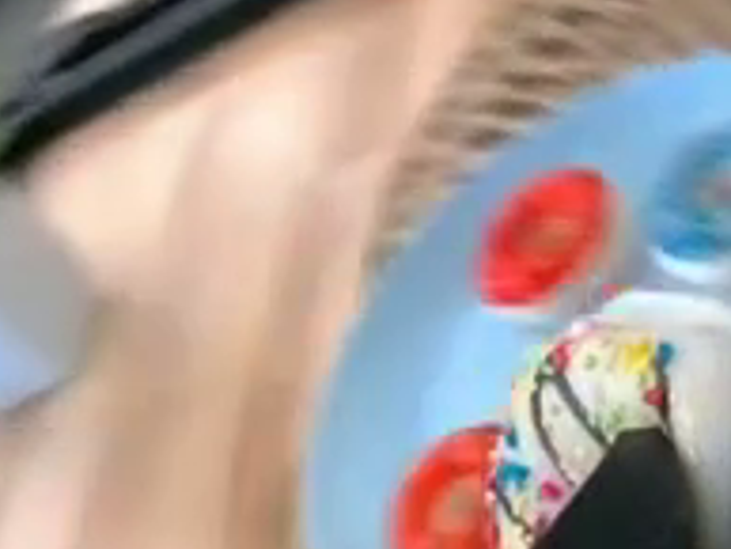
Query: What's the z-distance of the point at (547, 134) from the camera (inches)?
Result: 15.3
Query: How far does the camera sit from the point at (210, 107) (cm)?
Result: 63.6
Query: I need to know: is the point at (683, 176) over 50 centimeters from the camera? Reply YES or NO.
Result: NO.
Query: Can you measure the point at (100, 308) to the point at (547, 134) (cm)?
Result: 25.1
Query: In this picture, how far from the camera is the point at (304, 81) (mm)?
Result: 587
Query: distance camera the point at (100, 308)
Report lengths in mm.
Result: 564
